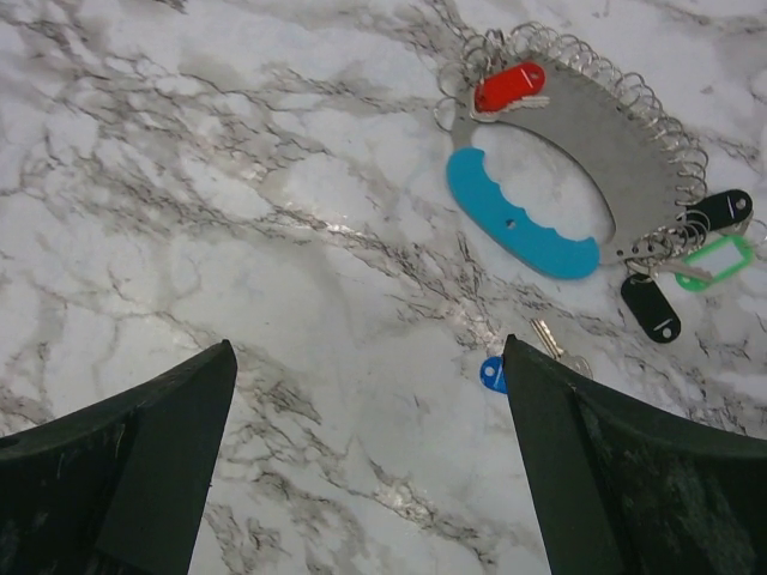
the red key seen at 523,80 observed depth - 12 in.
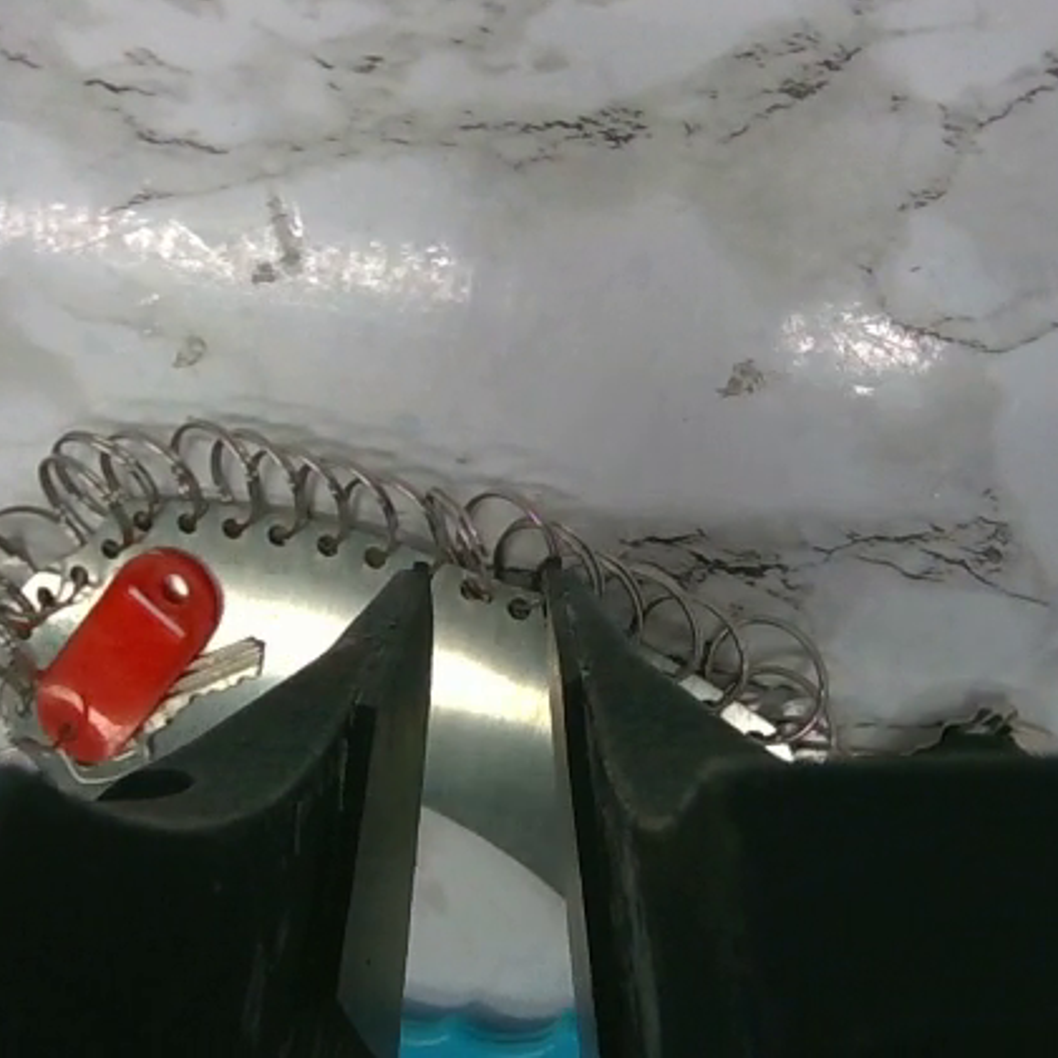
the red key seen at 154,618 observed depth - 8 in.
